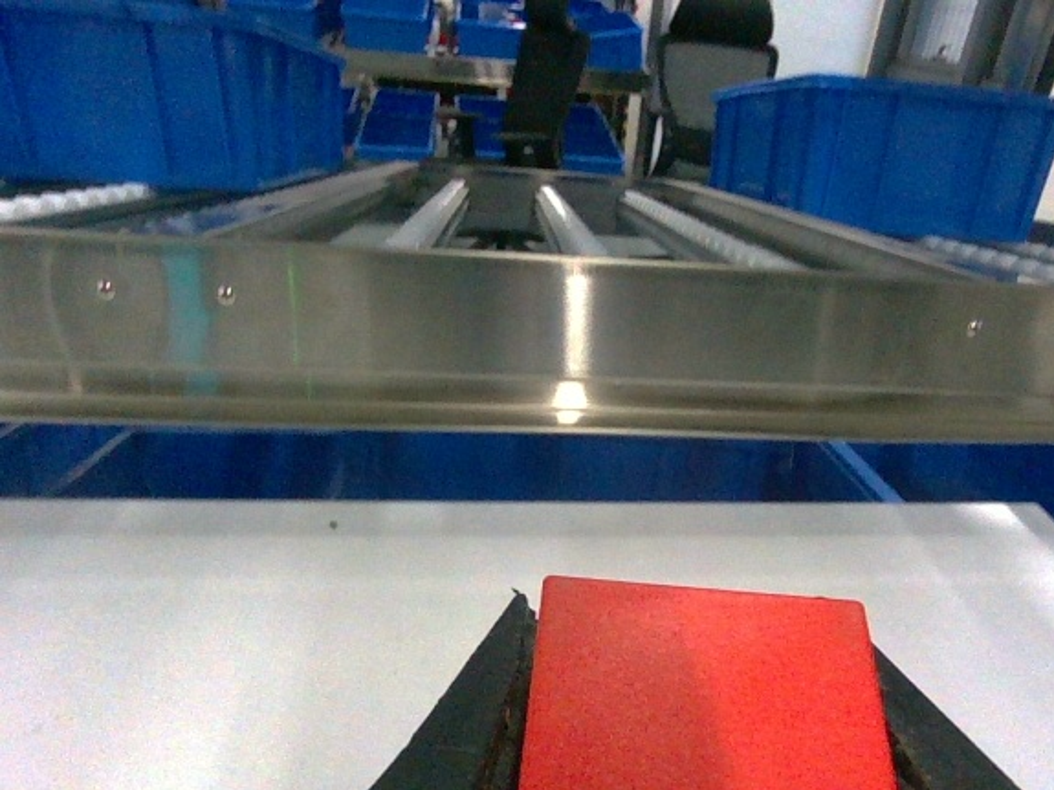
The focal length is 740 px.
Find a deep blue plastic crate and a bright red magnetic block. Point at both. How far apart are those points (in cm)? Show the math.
Deep blue plastic crate: pixel (889, 156), depth ≈ 88.6 cm
Bright red magnetic block: pixel (706, 737), depth ≈ 7.1 cm
Gap in the image plane ≈ 51.6 cm
Depth gap = 88.6 - 7.1 = 81.5 cm
Distance = √(gap in the image plane² + depth gap²) = √(51.6² + 81.5²) = 96.5 cm
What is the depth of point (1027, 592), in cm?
47.1
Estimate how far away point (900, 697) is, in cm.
7.3
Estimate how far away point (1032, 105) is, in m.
0.857
